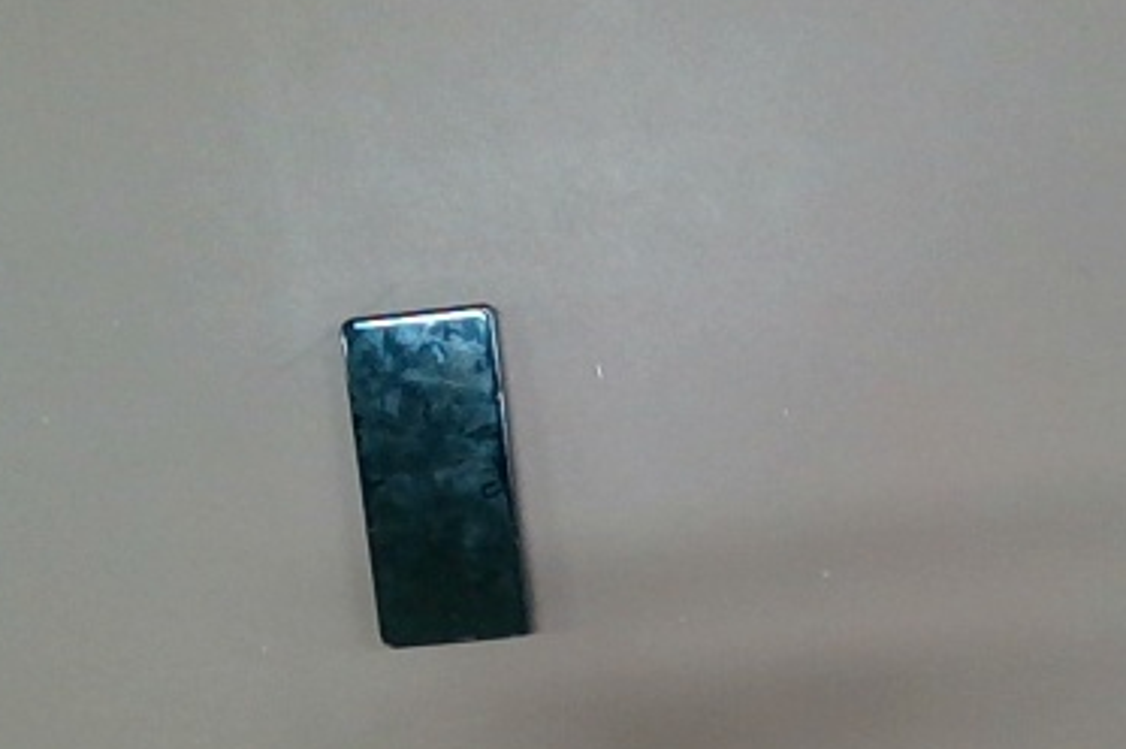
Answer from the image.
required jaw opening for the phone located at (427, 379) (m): 0.07
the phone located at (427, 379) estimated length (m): 0.16
